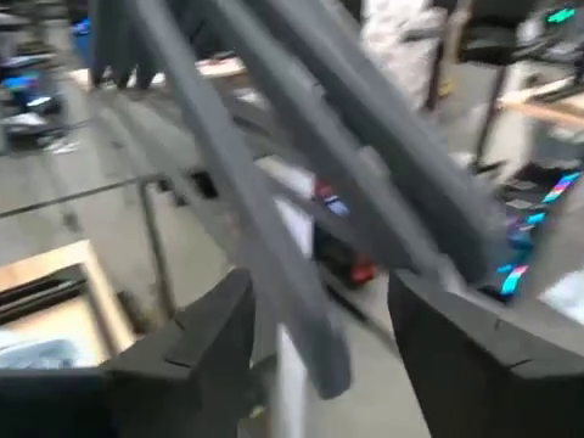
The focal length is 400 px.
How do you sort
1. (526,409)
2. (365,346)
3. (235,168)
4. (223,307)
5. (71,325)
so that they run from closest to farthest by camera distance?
(526,409) < (223,307) < (235,168) < (71,325) < (365,346)

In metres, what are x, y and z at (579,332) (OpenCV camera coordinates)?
(1.335, 0.528, 1.820)

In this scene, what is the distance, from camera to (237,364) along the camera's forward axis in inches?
3.18

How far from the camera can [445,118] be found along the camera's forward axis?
3195 mm

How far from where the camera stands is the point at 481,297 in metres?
2.01

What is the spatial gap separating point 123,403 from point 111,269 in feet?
7.25

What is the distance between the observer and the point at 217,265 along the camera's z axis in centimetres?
205.5

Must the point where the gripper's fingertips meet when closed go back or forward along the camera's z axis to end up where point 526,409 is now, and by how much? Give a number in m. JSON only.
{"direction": "back", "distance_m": 0.053}

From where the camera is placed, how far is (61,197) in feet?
8.69

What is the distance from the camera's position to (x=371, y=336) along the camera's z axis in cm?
173.9

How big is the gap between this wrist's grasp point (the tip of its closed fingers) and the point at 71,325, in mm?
719

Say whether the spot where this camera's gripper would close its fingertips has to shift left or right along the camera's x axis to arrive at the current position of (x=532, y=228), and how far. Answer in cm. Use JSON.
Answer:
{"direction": "right", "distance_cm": 107.2}

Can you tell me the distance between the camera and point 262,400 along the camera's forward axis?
36.02 inches

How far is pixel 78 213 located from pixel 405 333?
276.7cm

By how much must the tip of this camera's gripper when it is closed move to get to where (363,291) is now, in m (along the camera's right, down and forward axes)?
(0.348, 0.346, 1.877)

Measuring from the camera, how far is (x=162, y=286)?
1.36 metres

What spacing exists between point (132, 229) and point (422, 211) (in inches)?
96.17

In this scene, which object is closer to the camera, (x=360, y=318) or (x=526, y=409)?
(x=526, y=409)

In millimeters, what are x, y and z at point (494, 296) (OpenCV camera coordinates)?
(1024, 391, 1989)

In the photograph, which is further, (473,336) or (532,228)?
(532,228)

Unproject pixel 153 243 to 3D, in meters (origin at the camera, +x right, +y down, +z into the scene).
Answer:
(-0.444, 0.080, 1.262)

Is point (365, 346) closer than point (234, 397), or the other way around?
point (234, 397)

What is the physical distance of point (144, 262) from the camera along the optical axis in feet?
6.82

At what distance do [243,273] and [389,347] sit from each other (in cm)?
173.5

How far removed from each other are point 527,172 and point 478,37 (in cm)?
102.1

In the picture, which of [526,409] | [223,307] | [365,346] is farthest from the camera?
[365,346]

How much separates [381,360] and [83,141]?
3.17 metres
